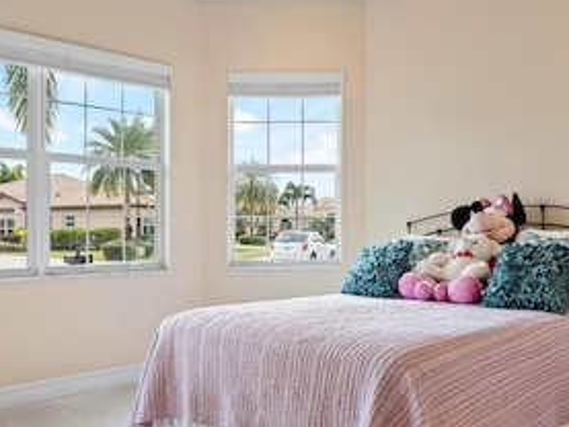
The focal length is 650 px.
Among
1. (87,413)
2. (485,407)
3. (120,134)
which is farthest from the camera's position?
(120,134)

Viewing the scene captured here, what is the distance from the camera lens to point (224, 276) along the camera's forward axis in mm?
4800

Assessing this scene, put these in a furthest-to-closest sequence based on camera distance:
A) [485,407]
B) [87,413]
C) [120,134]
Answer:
[120,134]
[87,413]
[485,407]

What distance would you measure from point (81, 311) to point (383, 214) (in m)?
2.12

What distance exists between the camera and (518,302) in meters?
2.95

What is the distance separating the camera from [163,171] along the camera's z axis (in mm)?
4677

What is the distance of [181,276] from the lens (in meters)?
4.71

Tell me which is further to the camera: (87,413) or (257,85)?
(257,85)

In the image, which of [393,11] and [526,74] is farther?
[393,11]

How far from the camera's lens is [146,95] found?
463cm

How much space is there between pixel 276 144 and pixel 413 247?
1578 mm

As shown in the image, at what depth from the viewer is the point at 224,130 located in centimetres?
483

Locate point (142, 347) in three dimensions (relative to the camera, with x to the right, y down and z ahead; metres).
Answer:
(-0.96, 0.92, 4.46)

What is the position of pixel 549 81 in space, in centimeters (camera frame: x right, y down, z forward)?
(153, -76, 374)

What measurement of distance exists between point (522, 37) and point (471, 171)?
0.84 m

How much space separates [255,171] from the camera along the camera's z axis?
4865mm

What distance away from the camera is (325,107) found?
483 centimetres

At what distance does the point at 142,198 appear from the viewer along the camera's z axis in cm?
460

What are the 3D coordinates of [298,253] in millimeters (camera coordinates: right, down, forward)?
(111, 301, 4803)

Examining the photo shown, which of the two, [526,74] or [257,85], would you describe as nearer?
[526,74]

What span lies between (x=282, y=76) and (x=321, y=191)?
34.4 inches

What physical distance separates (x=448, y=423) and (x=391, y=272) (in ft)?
5.14

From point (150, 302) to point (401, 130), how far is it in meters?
2.10
